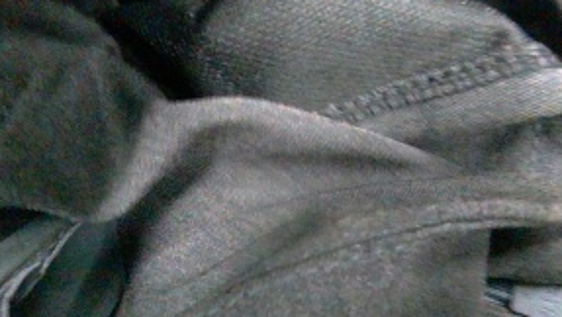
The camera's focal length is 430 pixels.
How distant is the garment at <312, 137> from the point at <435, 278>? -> 0.034 m
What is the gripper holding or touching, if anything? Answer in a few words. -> Can't tell; no gripper clearly visible
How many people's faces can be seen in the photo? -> There are no faces in the photo.
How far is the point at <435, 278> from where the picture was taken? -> 0.072 m
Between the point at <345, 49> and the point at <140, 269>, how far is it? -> 0.062 m
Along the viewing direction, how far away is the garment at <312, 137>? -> 0.082 m
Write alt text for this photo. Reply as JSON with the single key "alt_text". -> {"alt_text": "Blurry close-up of crumpled dark grey fabric with folds and stitched seams"}
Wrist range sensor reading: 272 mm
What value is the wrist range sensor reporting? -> The wrist range sensor is reporting 272 mm.
